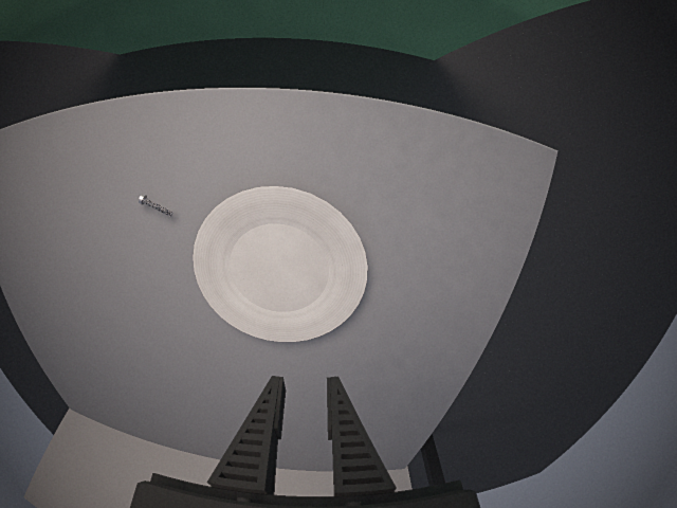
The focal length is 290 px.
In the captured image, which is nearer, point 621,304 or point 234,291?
point 234,291

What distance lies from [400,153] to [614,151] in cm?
161.1

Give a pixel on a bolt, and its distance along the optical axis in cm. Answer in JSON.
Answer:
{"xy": [153, 204], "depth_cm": 33.9}

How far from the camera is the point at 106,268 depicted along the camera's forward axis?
15.34 inches

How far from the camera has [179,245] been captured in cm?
37.8

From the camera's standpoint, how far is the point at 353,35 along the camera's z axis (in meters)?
0.733

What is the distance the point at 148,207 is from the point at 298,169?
228 mm

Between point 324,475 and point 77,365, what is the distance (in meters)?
0.792

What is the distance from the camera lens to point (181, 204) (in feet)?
1.155

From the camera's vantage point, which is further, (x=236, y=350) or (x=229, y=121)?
(x=236, y=350)

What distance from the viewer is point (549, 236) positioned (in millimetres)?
1193

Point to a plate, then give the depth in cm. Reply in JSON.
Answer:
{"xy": [279, 264], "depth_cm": 39.3}

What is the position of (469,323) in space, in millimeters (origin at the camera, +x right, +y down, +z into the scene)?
(230, 122, 464)

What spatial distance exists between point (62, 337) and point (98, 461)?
0.483 m

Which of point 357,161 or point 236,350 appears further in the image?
point 236,350

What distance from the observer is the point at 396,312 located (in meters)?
0.444

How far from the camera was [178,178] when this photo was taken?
0.336 meters

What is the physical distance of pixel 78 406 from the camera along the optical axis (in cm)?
62.2

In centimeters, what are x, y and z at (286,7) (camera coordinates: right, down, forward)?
(-13.2, -61.9, 53.4)
